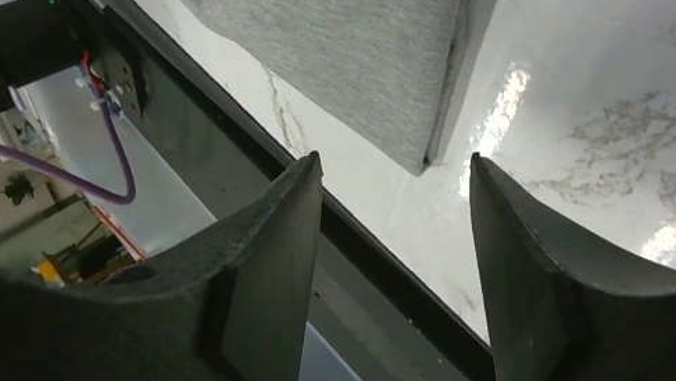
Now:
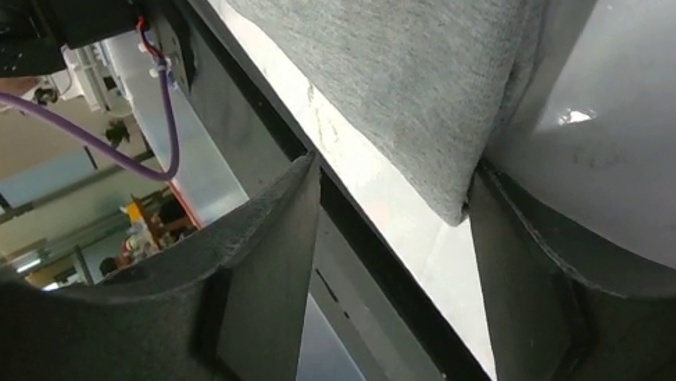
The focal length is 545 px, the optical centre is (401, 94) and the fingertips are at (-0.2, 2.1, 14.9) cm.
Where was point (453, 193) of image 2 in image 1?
[418, 145]
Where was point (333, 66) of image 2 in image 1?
[310, 65]
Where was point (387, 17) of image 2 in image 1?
[357, 20]
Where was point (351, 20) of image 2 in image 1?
[327, 26]
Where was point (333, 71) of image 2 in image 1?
[310, 70]
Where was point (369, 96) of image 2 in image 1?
[343, 84]
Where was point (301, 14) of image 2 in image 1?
[283, 27]
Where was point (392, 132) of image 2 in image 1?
[362, 110]
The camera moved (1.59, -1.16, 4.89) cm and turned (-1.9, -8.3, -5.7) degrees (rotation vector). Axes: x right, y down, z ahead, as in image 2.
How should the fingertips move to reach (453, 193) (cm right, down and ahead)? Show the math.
Match in image 1: (418, 145)
Lens distortion: small
Without the rotation = (418, 145) rotated by (1.9, 8.3, 5.7) degrees = (493, 133)
Parallax in y = 133 - 193 = -60 px
Pixels from centre = 133 - 94 = 39 px
Depth = (focal length * move down - pixels from centre * move ahead) / parallax = (545 * (-1.16) - 39 * 4.89) / (-60) = (-632.2 - 190.71) / (-60) = -822.91 / (-60) = 13.7 cm
Right of the camera = (x - centre x) * depth / focal length = (453 - 401) * 13.7 / 545 = 1.3 cm
Down from the camera = (y - centre y) * depth / focal length = (193 - 94) * 13.7 / 545 = 2.5 cm
Offset = (right, down, depth) - fingertips = (1.3, 2.5, 13.7) - (-0.2, 2.1, 14.9) = (1.5, 0.4, -1.2) cm
Would the fingertips close on that exact spot? yes
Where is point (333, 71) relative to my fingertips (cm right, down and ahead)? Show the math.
Match in image 1: (310, 70)
Lens distortion: small
Without the rotation = (310, 70) rotated by (1.9, 8.3, 5.7) degrees = (393, 47)
Parallax in x = 393 - 333 = 60 px
Pixels from centre = 393 - 401 = -8 px
Depth = (focal length * move right - pixels from centre * move ahead) / parallax = (545 * 1.59 - (-8) * 4.89) / 60 = (866.55 - (-39.12)) / 60 = 905.67 / 60 = 15.1 cm
Right of the camera = (x - centre x) * depth / focal length = (333 - 401) * 15.1 / 545 = -1.9 cm
Down from the camera = (y - centre y) * depth / focal length = (71 - 94) * 15.1 / 545 = -0.6 cm
Offset = (right, down, depth) - fingertips = (-1.9, -0.6, 15.1) - (-0.2, 2.1, 14.9) = (-1.7, -2.7, 0.2) cm
Would the fingertips close on that exact spot? no
